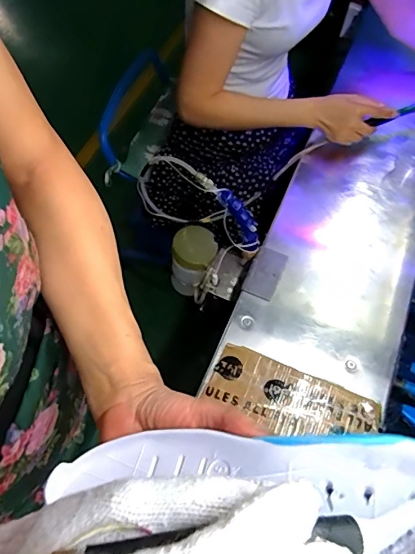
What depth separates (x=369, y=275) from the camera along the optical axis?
0.693 meters

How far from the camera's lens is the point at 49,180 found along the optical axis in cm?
35.0

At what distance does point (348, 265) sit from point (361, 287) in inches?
1.60

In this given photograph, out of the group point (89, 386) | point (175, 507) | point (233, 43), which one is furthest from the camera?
point (233, 43)

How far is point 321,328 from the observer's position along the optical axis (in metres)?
0.648

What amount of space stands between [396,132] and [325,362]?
0.484 metres

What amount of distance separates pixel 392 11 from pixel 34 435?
3.236ft

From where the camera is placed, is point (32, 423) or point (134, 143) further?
point (134, 143)

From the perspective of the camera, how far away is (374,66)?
3.506 ft

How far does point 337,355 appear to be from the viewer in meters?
0.631

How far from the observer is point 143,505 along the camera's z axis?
0.169m

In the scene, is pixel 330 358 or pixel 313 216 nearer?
pixel 330 358

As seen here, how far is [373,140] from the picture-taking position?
0.852 m

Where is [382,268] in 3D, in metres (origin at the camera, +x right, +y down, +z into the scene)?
(0.271, -0.014, 0.704)

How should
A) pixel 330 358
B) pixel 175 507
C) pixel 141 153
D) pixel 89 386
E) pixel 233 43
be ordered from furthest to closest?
1. pixel 141 153
2. pixel 233 43
3. pixel 330 358
4. pixel 89 386
5. pixel 175 507

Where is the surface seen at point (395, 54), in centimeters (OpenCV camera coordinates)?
(43.1, -51.0, 101.8)

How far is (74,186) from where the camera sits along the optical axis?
1.198 feet

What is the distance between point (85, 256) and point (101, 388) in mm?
101

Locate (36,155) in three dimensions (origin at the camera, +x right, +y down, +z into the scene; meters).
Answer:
(-0.136, -0.097, 0.346)

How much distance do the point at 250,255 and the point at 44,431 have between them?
1.363 feet

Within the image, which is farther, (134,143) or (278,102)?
(134,143)

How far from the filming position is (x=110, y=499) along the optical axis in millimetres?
172

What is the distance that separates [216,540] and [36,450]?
0.937ft
